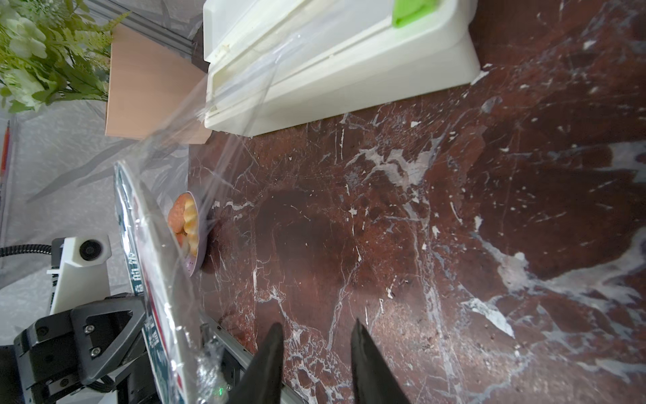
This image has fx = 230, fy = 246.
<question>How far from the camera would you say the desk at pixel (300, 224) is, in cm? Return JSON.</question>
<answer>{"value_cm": 30.0}</answer>
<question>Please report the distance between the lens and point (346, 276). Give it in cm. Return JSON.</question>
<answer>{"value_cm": 24.4}</answer>
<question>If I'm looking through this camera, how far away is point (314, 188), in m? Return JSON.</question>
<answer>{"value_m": 0.284}</answer>
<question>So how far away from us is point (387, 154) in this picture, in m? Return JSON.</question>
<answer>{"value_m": 0.214}</answer>
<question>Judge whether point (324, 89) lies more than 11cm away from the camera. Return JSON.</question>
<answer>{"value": true}</answer>
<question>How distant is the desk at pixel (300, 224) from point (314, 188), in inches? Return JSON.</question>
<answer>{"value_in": 2.0}</answer>
